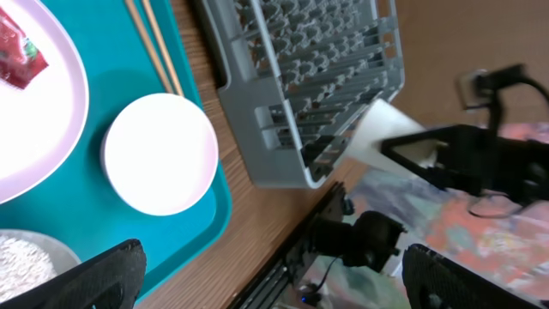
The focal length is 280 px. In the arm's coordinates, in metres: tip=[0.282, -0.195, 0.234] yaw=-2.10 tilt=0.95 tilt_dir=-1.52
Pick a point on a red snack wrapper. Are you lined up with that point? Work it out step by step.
Red snack wrapper: pixel (23, 63)
Going straight down, the gripper lands at: (70, 192)
Offset right in the image ≈ -0.036 m
Offset up in the image ≈ 0.104 m
Image right, in the arm's axes = (cos(yaw), sin(yaw)) = (cos(-2.10), sin(-2.10)) = (-0.505, -0.863)
Image up, in the arm's axes = (-sin(yaw), cos(yaw)) = (0.863, -0.505)
Move = offset right × image right + offset up × image up = -0.036 × (-0.505, -0.863) + 0.104 × (0.863, -0.505) = (0.108, -0.021) m
Target = tip + move = (0.282, -0.195) + (0.108, -0.021) = (0.390, -0.216) m
Length of the move = √(0.108² + (-0.021)²) = 0.110 m
Lined up (within 0.02 m)? 0.110 ≥ 0.02, so no
